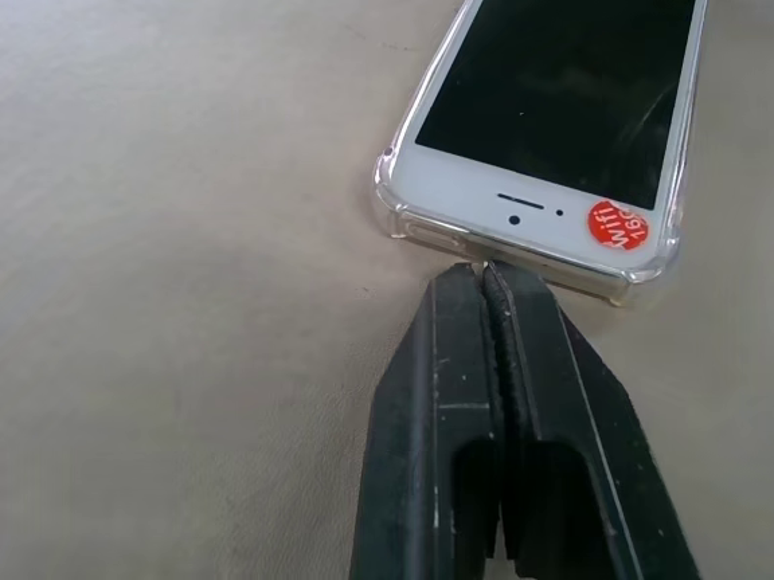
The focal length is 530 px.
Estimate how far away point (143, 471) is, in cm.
8.6
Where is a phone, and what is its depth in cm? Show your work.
Position in the image: (535, 156)
Endpoints: (419, 88), (689, 123)
Size in the image = √((689 - 419)² + (123 - 88)²) = 272 px
Physical size ≈ 6.2 cm
Depth = focal length · physical size / size in the image = 530 · 6.2 / 272 = 12.1 cm
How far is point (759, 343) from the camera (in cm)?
10.1
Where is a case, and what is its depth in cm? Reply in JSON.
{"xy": [625, 287], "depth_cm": 10.2}
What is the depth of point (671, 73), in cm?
12.6
